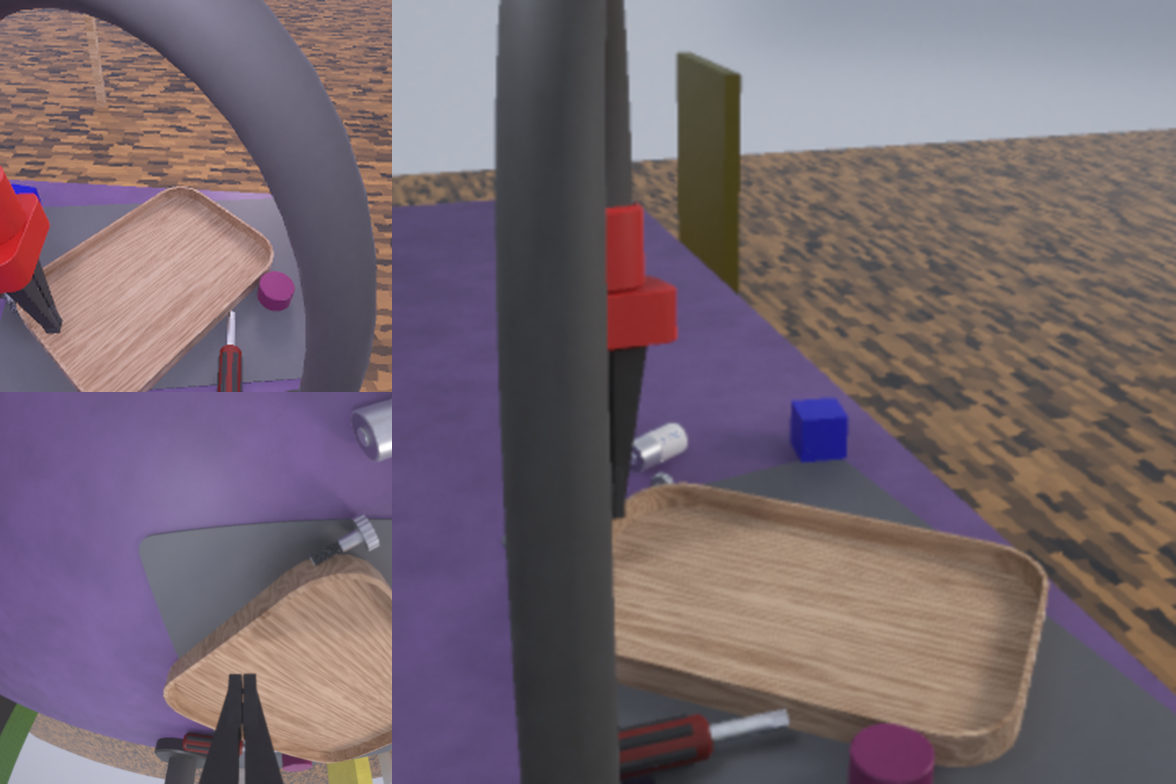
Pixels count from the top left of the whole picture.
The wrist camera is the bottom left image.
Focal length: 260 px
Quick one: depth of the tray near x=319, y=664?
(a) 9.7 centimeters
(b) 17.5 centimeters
b
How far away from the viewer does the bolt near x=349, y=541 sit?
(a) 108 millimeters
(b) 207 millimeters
a
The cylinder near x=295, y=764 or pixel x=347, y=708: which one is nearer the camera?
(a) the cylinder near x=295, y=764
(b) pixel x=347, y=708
b
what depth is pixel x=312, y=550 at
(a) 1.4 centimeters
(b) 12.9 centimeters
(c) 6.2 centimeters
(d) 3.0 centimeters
b
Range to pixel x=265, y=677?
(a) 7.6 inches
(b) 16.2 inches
a
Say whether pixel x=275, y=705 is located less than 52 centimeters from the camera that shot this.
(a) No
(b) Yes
b
